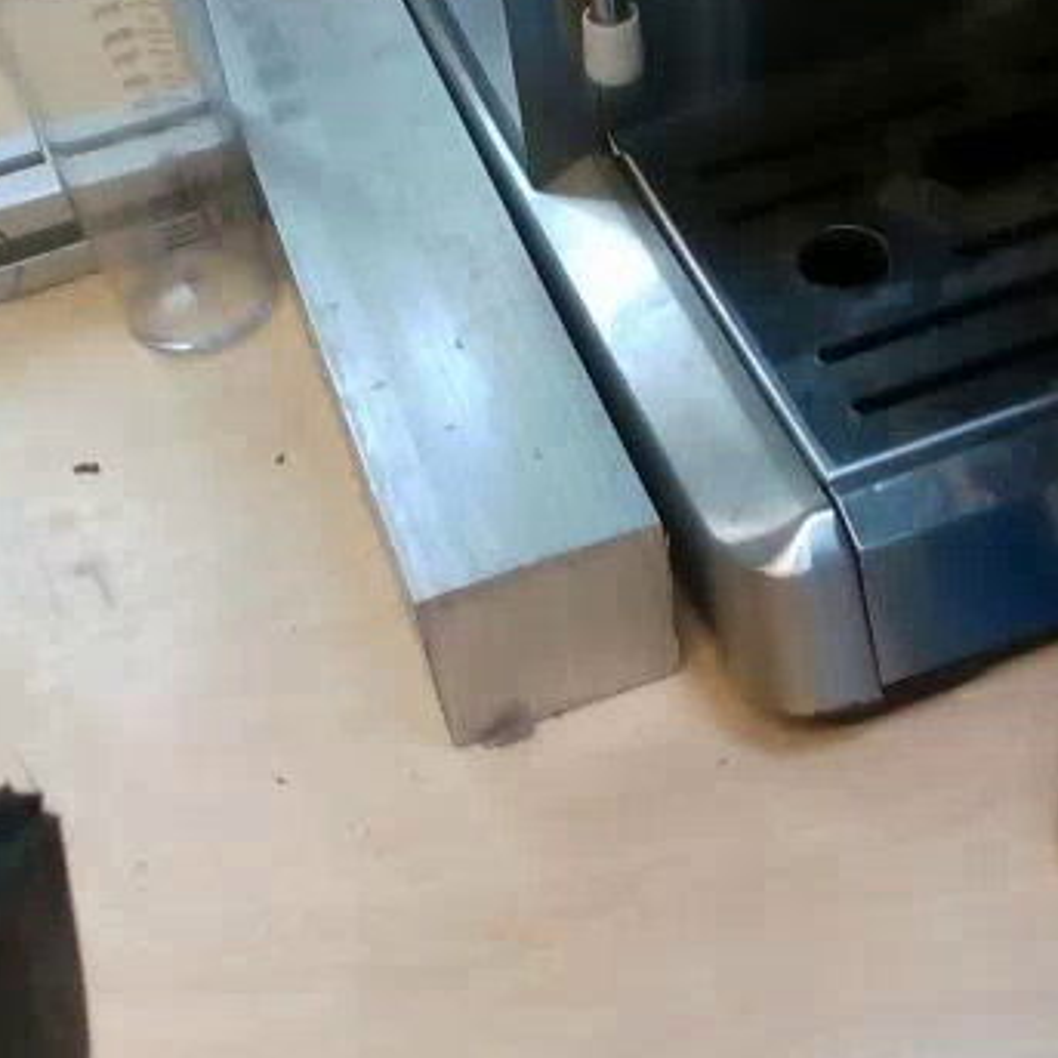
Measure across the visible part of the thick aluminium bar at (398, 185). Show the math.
True size ≈ 5.0 cm
Edges: (276, 230), (479, 156)
Size in pixels = sqrt((479 - 276)^2 + (230 - 156)^2) = 216 px
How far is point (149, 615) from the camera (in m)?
0.42
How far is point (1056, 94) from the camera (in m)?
0.41
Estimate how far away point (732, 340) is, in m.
0.38
